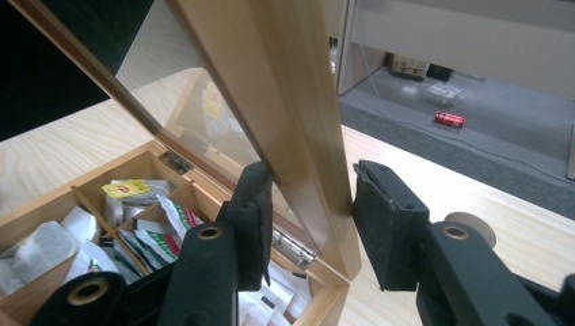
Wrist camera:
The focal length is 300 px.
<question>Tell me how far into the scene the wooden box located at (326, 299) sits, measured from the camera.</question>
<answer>In camera coordinates, the wooden box located at (326, 299) has a depth of 17.6 centimeters.</answer>
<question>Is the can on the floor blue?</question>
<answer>No</answer>
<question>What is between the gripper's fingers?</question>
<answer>The wooden frame of a lid</answer>
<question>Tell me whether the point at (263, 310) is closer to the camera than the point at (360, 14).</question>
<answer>Yes</answer>
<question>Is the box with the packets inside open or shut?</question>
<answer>Open</answer>
